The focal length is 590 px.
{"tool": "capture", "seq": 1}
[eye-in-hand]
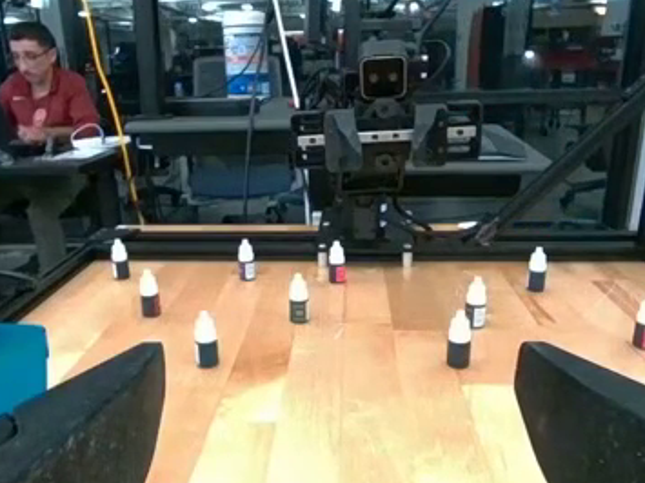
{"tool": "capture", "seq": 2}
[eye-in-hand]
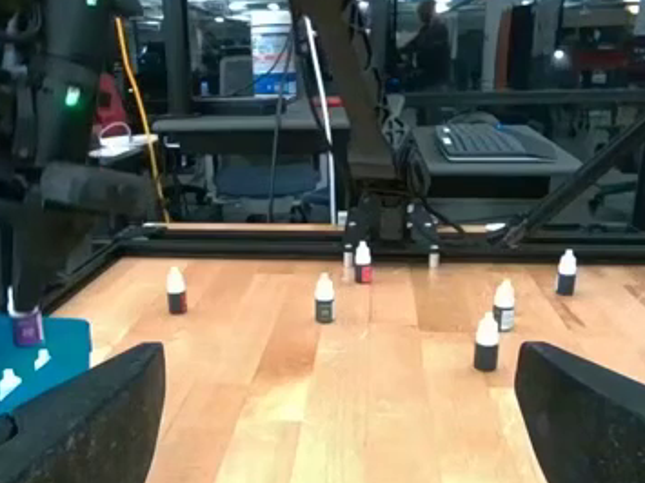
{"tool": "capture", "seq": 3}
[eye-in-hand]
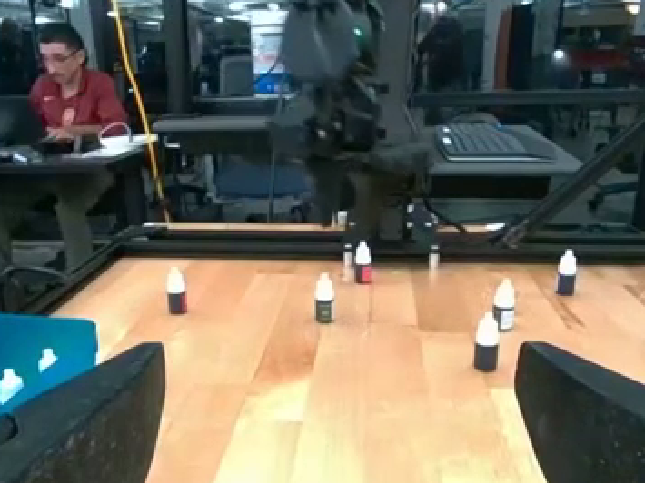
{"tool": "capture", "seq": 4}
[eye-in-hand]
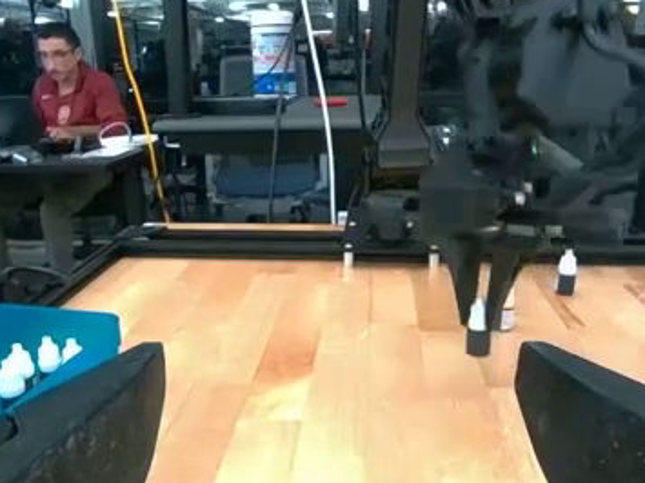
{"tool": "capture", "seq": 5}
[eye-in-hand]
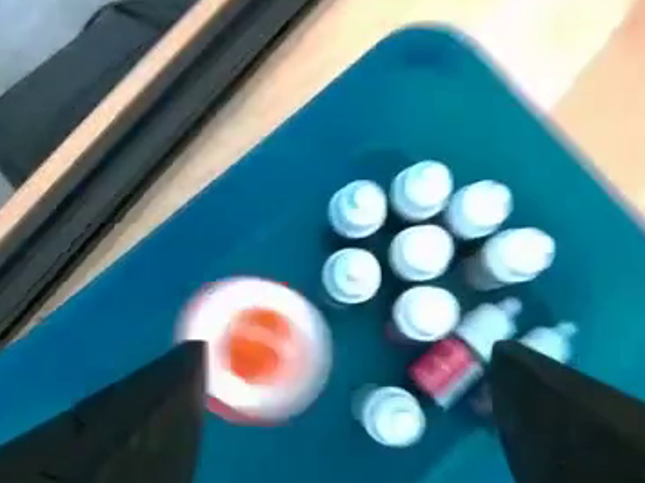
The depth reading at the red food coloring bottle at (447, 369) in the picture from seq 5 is 199 mm.
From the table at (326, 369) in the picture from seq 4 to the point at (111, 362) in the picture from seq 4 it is 411 mm.
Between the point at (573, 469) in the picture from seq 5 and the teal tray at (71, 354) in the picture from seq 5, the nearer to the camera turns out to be the point at (573, 469) in the picture from seq 5.
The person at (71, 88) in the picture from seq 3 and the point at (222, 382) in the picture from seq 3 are 1994 mm apart.
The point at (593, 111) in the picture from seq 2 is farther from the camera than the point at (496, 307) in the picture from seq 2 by 1948 mm.
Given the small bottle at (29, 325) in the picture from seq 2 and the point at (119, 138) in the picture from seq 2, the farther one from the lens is the point at (119, 138) in the picture from seq 2.
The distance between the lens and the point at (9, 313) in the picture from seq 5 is 195 mm.
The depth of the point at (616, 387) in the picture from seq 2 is 85 mm.
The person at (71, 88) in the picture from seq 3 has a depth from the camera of 2144 mm.
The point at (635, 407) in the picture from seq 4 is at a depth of 78 mm.
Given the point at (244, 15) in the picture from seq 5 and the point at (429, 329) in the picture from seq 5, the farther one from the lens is the point at (244, 15) in the picture from seq 5.
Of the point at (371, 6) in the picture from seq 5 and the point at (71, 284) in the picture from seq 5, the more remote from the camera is the point at (371, 6) in the picture from seq 5.
